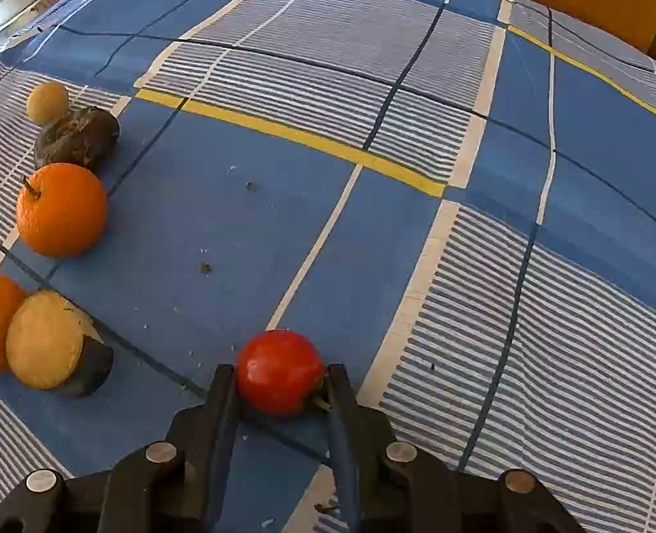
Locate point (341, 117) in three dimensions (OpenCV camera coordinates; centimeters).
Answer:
(0.7, -6.6, 16.9)

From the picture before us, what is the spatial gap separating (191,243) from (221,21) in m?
0.16

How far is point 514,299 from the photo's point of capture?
0.13 meters

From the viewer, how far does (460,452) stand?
111 millimetres

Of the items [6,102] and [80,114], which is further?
[6,102]

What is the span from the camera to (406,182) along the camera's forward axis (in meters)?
0.15

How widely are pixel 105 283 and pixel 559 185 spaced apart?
19.4 cm

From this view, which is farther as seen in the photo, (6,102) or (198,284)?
(6,102)

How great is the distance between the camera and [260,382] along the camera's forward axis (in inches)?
4.14

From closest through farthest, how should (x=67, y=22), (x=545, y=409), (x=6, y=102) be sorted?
1. (x=545, y=409)
2. (x=6, y=102)
3. (x=67, y=22)

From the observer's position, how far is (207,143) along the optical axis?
0.543ft

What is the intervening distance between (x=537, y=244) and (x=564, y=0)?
256 millimetres

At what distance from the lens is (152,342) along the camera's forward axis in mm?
128

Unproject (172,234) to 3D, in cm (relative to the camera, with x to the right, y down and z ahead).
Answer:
(-6.1, -1.3, 14.7)

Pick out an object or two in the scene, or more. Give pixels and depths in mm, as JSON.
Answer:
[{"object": "dark fruit", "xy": [76, 135], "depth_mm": 141}, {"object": "small red fruit", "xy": [280, 372], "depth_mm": 105}, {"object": "small tan fruit", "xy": [46, 102], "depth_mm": 164}]

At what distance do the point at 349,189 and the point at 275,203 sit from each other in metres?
0.03

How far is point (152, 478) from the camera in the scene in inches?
2.50

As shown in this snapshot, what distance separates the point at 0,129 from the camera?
6.81 inches
